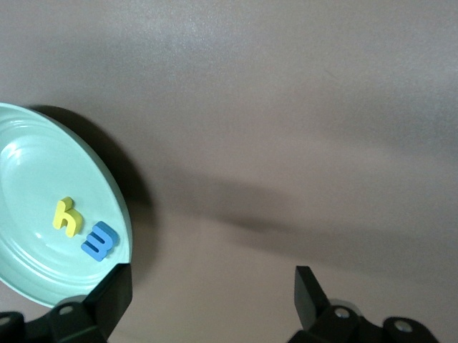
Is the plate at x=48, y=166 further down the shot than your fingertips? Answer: No.
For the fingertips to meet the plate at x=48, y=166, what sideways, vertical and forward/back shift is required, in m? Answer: 0.153 meters to the left, 0.062 meters up and 0.087 meters forward.
